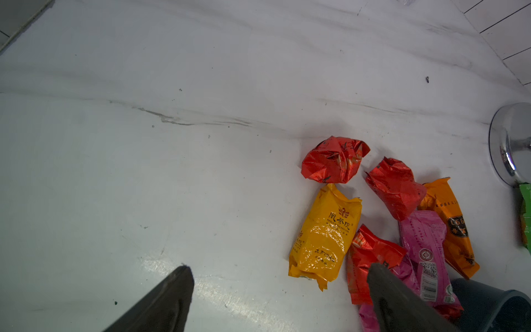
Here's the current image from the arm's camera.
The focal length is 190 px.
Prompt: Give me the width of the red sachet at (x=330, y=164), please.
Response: approx. 0.059 meters

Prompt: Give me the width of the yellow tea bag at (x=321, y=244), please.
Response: approx. 0.056 meters

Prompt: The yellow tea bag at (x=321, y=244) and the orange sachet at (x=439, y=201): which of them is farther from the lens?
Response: the orange sachet

